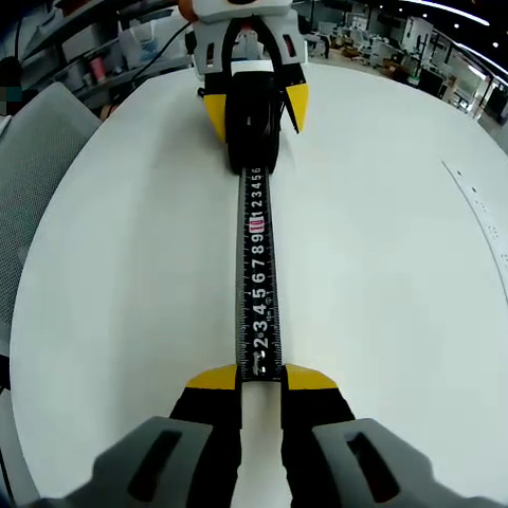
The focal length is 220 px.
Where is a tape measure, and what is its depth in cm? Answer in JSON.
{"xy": [258, 338], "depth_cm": 12.1}
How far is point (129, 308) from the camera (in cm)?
14.0
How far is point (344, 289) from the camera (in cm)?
14.8
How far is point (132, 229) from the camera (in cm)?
17.0
